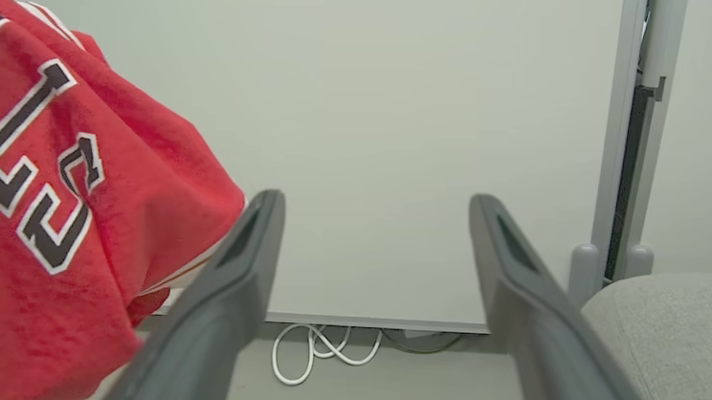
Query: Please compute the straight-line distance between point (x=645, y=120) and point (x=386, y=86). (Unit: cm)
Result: 37.3
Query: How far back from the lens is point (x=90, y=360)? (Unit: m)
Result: 0.185
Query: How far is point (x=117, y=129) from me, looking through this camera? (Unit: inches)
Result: 7.5
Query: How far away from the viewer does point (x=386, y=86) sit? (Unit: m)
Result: 0.681
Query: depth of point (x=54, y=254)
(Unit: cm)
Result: 17.7
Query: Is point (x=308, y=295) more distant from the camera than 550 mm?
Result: Yes
